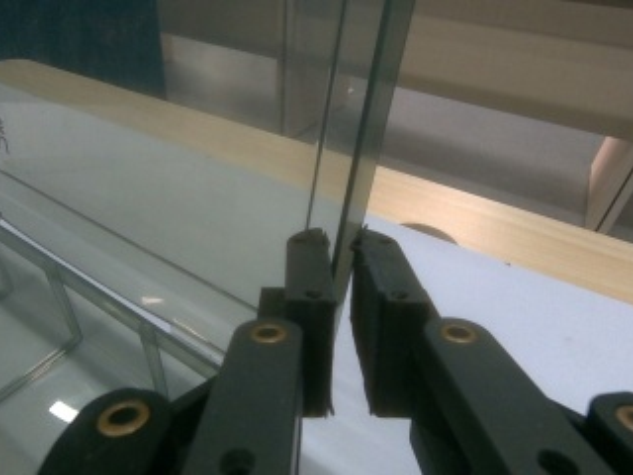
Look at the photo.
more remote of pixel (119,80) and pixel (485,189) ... Pixel (485,189)
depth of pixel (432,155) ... 172.3 cm
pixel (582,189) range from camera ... 159.3 cm
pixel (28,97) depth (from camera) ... 14.7 cm
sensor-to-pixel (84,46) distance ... 11.8 cm
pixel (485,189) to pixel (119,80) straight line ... 158.0 cm
